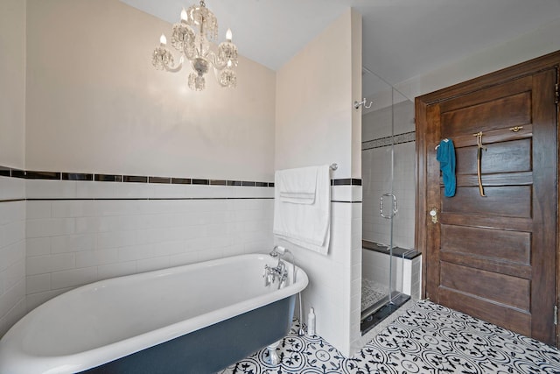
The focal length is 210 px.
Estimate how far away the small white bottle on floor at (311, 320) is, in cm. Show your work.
Edges: (311, 307), (311, 337)
Real size ≈ 23.3 cm
Size in the image = 337 - 307 = 30 px
Distance from the camera = focal length * real size / size in the image = 210 * 23.3 / 30 = 163.1 cm
